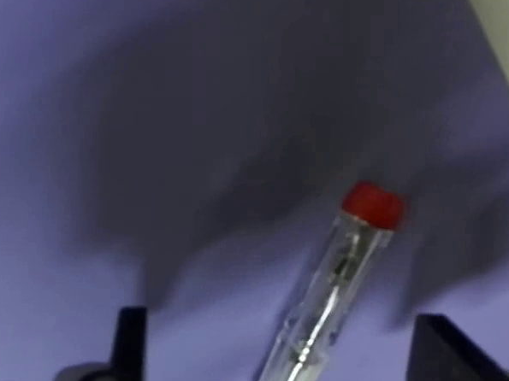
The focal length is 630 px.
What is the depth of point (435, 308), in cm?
18.5
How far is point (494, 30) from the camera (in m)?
0.16
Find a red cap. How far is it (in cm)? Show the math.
Pixel: (372, 205)
Edges: (348, 192), (400, 218)
Apparent size = sqrt((400 - 348)^2 + (218 - 192)^2) = 58 px
Real size: about 1.6 cm
Distance = focal length * real size / apparent size = 630 * 1.6 / 58 = 17.4 cm
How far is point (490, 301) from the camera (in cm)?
18.4
